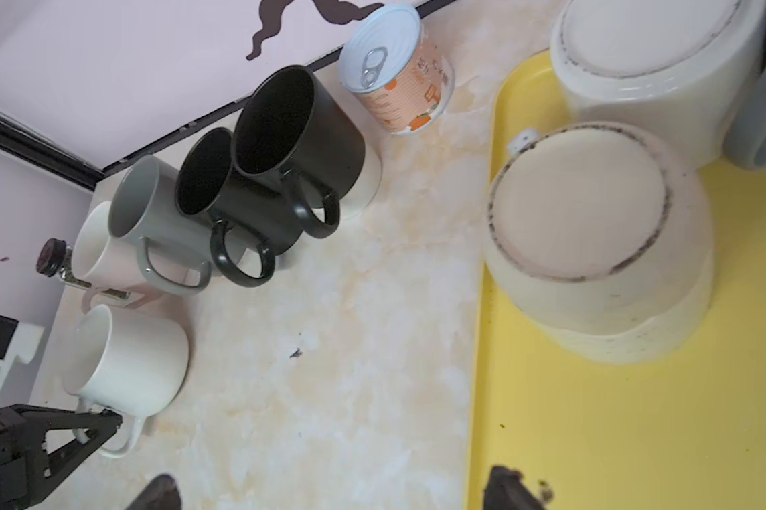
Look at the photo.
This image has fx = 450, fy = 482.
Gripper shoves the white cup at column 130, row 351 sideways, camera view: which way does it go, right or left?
left
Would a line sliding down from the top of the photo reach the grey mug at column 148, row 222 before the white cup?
yes
